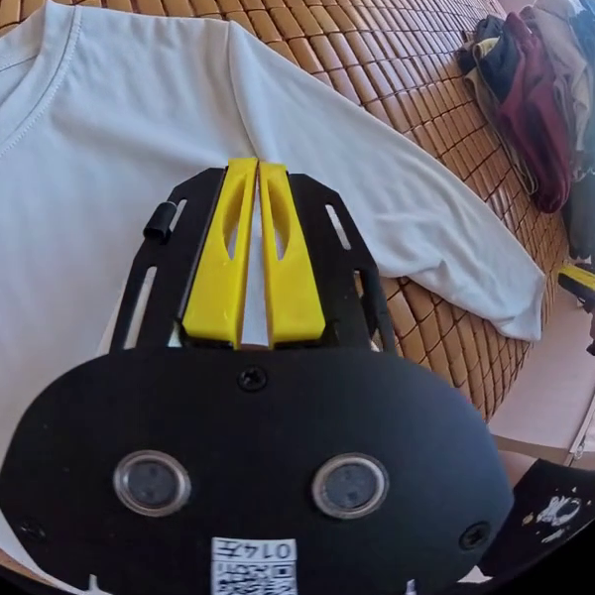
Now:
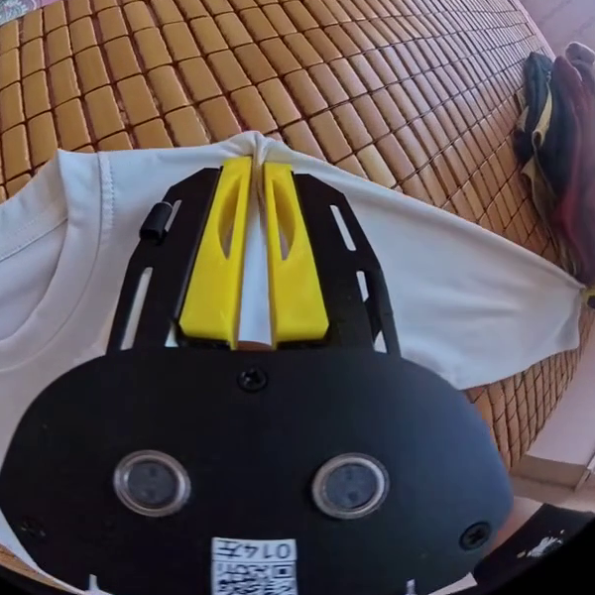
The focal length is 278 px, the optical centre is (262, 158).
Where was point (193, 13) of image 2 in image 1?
out of view
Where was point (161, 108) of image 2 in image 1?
out of view
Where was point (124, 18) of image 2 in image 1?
out of view
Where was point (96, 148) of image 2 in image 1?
out of view
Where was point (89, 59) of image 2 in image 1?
out of view
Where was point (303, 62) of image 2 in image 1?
out of view
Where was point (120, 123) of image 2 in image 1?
out of view
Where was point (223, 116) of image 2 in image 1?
out of view
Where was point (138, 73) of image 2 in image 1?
out of view
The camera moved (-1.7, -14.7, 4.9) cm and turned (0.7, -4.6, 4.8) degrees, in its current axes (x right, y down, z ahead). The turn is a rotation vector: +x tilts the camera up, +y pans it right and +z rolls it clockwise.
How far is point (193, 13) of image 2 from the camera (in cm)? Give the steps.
Same point in image 1: out of view, so can't triangulate
Depth by eye ≈ 20.8 cm
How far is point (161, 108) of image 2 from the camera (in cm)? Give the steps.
Same point in image 1: out of view, so can't triangulate
Depth by eye ≈ 17.3 cm
